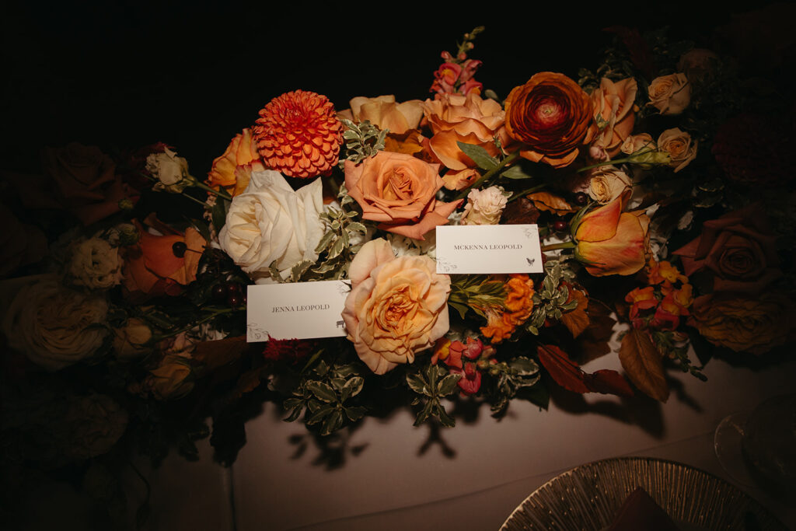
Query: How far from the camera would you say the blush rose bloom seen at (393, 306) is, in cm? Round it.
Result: Depth: 37cm.
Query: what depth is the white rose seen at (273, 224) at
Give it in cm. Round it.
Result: That's 38cm.
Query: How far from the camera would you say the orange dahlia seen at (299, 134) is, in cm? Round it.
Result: Estimated at 40cm.
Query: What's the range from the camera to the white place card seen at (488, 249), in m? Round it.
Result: That's 0.41m.
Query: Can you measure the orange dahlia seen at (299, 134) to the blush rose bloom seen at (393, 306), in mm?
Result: About 169mm, straight-line.
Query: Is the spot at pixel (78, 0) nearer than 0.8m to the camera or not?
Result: yep
